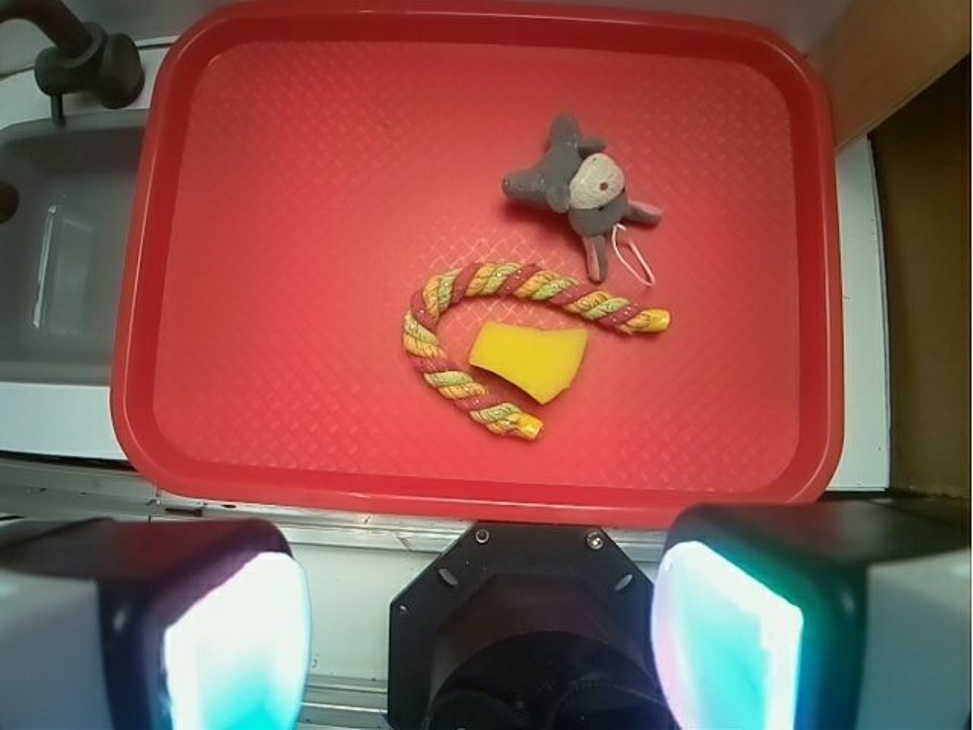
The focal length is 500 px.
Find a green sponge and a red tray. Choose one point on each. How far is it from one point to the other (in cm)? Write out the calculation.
Green sponge: at (526, 359), depth ≈ 28.2 cm
Red tray: at (303, 228), depth ≈ 30.0 cm
Difference across the image ≈ 15.4 cm
Depth difference = 30.0 - 28.2 = 1.8 cm
Distance = sqrt(difference across the image^2 + depth difference^2) = sqrt(15.4^2 + 1.8^2) = 15.5 cm
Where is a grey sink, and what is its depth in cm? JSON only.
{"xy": [61, 259], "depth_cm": 31.5}
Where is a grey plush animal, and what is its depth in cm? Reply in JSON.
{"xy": [584, 190], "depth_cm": 27.0}
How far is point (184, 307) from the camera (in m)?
0.298
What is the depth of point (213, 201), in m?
0.302
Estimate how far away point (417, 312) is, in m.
0.289
